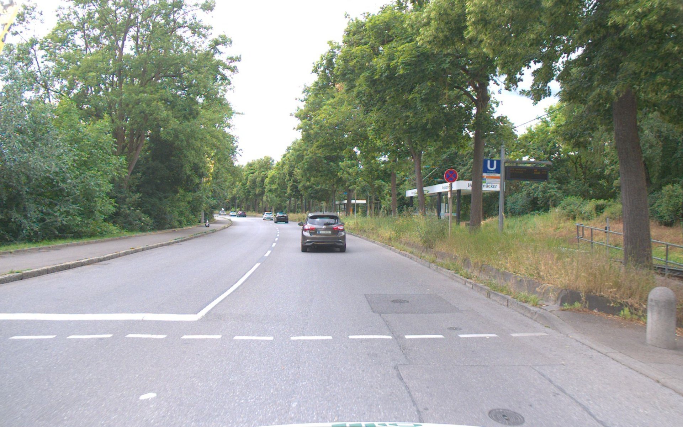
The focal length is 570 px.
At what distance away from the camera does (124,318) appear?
28.0ft

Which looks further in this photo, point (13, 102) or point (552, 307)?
point (13, 102)

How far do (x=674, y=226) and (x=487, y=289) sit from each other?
91.2 ft

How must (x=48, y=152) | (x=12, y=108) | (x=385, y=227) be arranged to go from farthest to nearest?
(x=385, y=227) > (x=48, y=152) > (x=12, y=108)

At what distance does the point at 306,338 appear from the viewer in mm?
7228

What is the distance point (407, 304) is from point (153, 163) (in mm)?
30549

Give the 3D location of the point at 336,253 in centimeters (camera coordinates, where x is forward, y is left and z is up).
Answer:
(2228, 41, -162)

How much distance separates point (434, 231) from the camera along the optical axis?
19.3 meters

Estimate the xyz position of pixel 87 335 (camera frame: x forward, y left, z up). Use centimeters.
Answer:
(748, 338, -155)

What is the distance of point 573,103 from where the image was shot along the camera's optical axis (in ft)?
32.5

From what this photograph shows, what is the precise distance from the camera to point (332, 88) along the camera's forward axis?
18.0 meters

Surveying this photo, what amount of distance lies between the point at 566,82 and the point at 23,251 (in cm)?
1706

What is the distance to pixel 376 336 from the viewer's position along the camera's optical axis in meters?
7.34

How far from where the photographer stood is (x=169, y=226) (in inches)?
1606

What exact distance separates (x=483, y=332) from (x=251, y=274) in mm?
8334

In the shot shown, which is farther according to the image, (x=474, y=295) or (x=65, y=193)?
(x=65, y=193)

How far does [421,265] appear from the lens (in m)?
17.4

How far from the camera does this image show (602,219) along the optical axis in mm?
40055

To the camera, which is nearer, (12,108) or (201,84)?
(12,108)

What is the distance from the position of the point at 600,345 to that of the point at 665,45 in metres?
3.48

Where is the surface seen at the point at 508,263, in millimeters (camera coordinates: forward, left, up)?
(11630, -3270, -1031)

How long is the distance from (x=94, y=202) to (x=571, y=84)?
910 inches

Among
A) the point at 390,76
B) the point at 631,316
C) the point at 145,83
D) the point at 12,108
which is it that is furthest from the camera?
the point at 145,83
